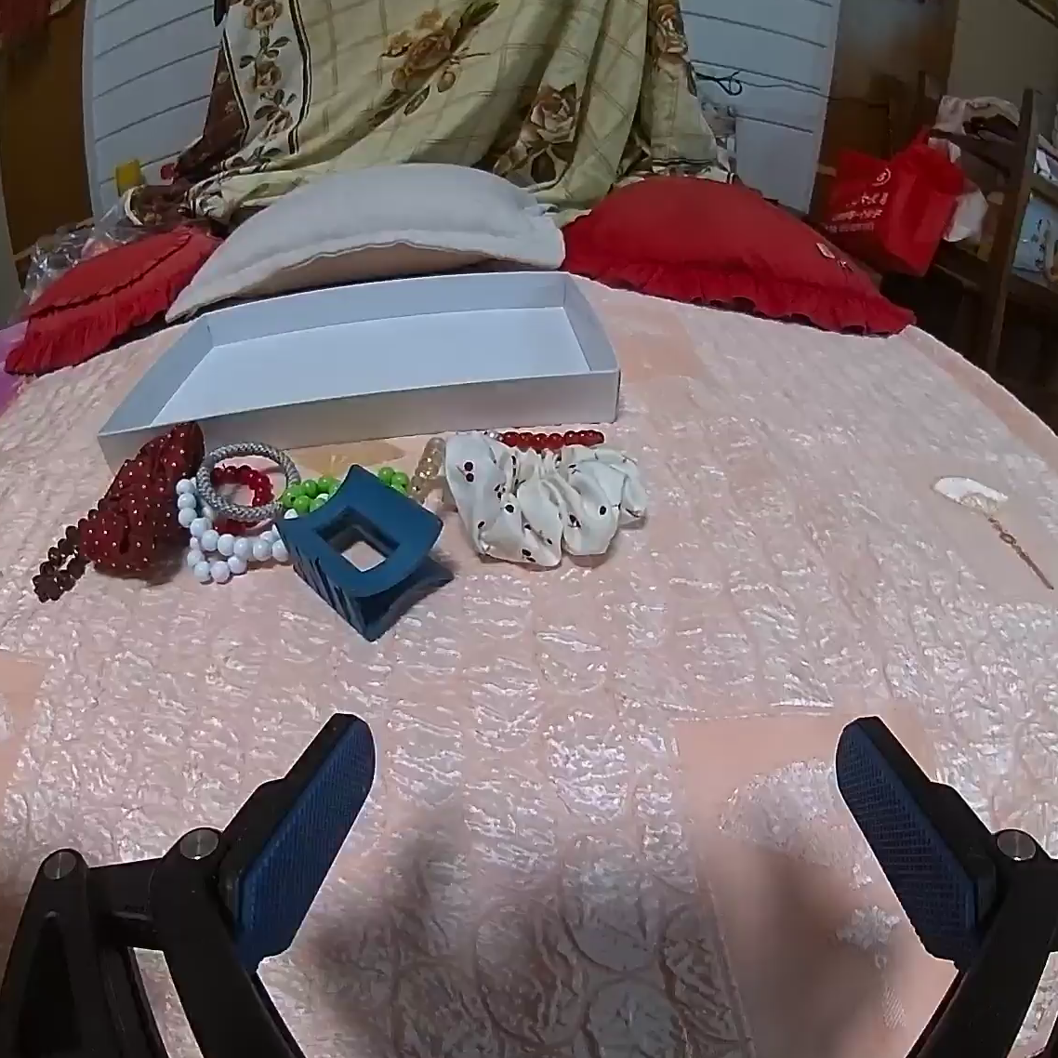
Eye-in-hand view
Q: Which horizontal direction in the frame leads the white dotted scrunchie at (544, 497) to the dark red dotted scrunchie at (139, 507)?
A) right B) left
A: B) left
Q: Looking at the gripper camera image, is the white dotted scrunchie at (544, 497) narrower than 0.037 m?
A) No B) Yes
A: A) No
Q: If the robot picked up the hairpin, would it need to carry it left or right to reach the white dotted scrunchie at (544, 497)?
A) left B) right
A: A) left
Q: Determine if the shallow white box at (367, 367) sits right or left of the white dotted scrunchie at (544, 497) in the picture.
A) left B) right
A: A) left
